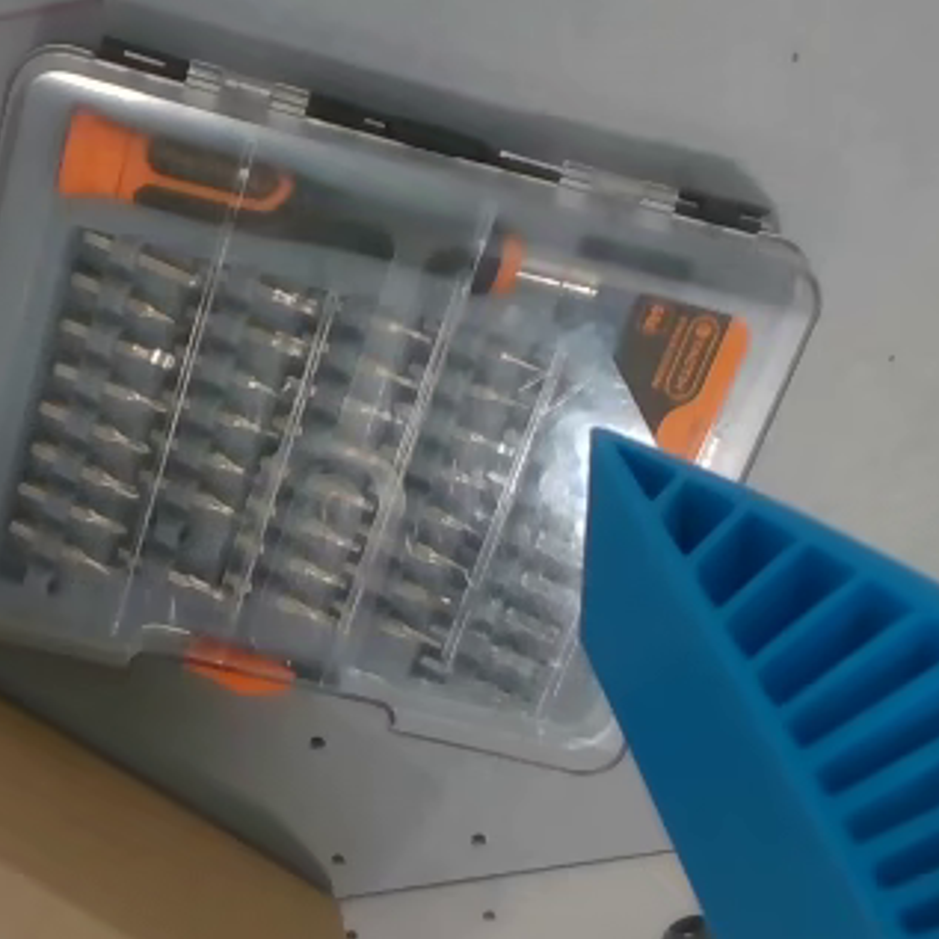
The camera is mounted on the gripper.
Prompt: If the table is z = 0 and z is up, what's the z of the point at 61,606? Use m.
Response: 0.018

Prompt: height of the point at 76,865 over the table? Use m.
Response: 0.049

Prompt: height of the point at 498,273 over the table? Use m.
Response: 0.020

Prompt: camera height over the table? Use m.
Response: 0.373

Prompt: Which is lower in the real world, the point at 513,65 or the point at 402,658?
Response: point at 513,65

